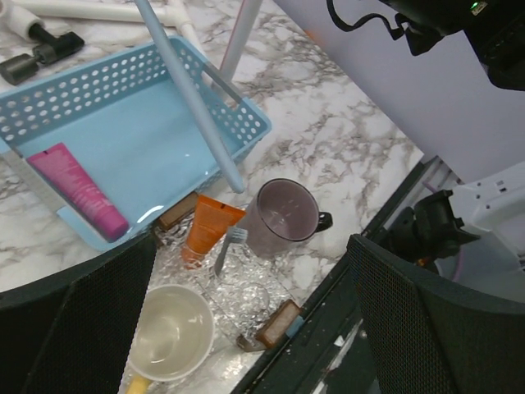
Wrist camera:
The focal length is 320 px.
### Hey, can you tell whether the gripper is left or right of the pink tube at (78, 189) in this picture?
right

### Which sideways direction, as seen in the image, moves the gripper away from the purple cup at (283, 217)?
left

